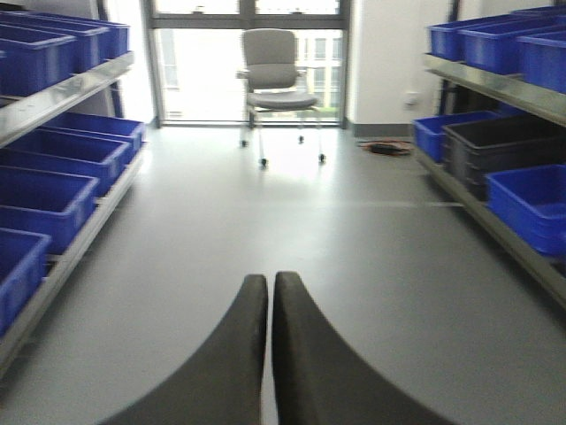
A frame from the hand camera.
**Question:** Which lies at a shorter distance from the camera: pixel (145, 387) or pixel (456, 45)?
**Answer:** pixel (145, 387)

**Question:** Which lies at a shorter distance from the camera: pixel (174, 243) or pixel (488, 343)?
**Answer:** pixel (488, 343)

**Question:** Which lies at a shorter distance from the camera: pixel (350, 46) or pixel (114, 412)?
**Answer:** pixel (114, 412)

